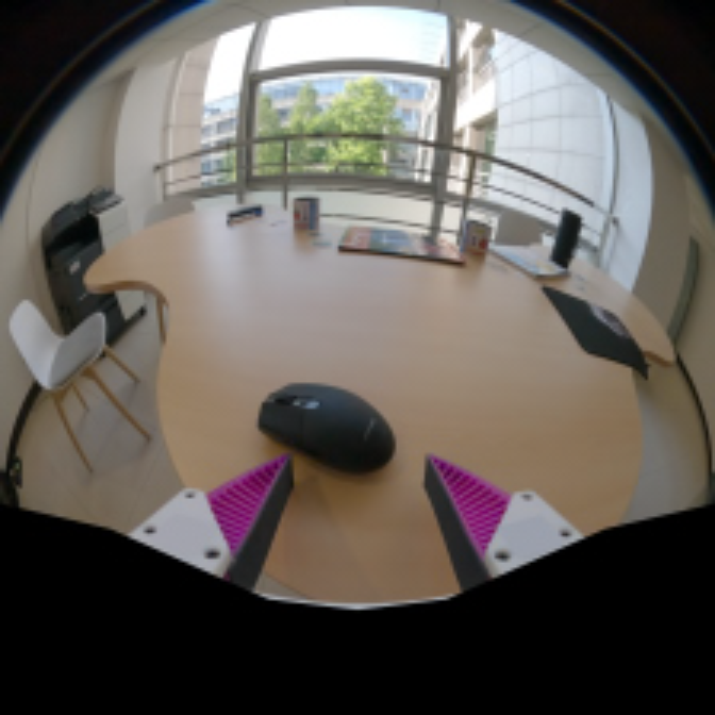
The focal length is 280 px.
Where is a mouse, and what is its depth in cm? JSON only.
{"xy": [333, 426], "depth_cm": 19.2}
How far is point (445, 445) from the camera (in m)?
0.222
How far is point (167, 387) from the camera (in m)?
0.244
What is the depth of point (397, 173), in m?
1.630
